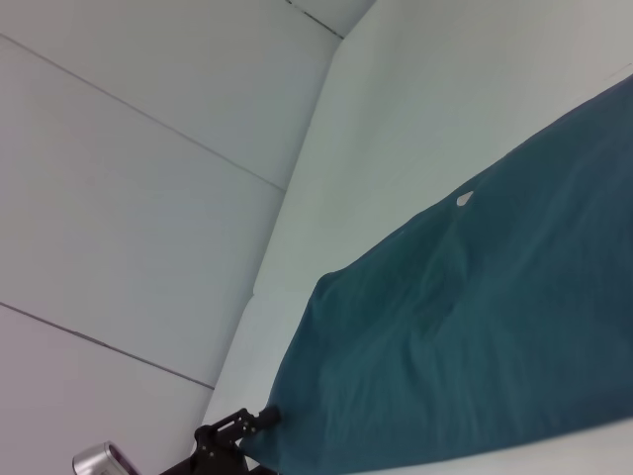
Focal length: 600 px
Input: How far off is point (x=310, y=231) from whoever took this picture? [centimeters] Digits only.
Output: 88.3
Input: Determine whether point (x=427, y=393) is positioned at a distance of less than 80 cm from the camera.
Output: Yes
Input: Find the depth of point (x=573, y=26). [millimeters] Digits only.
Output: 497
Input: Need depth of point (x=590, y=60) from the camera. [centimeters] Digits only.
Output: 45.3
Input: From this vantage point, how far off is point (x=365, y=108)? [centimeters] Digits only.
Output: 91.4
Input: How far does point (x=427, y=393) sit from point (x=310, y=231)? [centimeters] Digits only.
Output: 48.5
